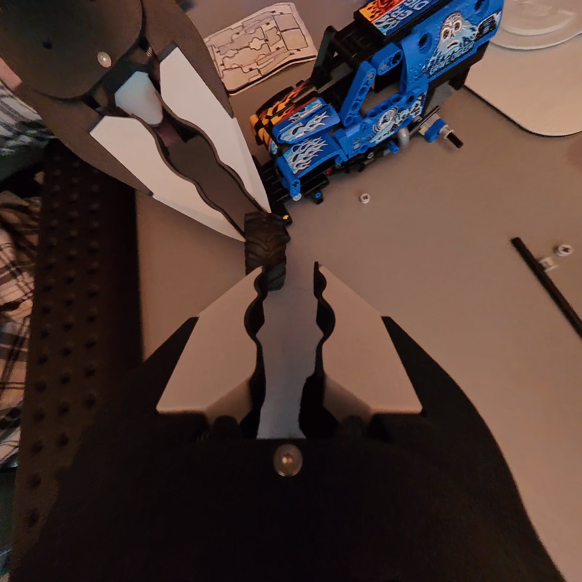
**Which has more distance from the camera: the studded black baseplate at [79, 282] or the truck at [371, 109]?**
studded black baseplate

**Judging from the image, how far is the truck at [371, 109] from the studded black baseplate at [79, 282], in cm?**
26.0

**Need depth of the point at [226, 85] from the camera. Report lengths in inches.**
10.7

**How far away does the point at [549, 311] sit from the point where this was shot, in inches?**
6.1

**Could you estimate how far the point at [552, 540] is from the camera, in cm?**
12.8

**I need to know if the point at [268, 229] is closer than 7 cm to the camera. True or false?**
False

